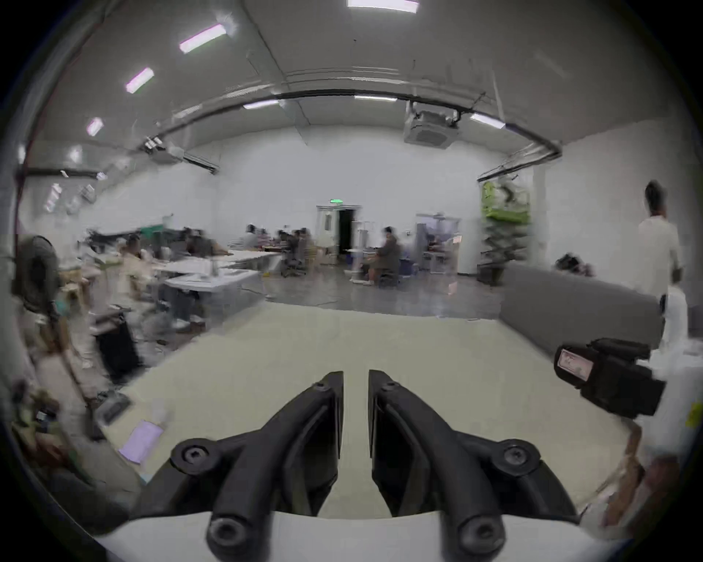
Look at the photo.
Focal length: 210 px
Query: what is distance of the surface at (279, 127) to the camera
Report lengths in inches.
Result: From the viewpoint of this photo, the surface at (279, 127) is 251.0 in away.
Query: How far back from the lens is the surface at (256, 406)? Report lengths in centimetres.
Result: The surface at (256, 406) has a depth from the camera of 57.0 cm.
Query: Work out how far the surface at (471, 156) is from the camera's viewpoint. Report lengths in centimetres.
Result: Measured from the camera, the surface at (471, 156) is 621.2 cm away.
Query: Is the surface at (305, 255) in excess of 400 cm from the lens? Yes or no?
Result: yes
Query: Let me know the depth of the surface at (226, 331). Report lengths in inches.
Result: The depth of the surface at (226, 331) is 41.4 in.
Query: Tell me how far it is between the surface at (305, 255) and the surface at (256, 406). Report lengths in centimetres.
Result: The distance of the surface at (305, 255) from the surface at (256, 406) is about 478.4 cm.
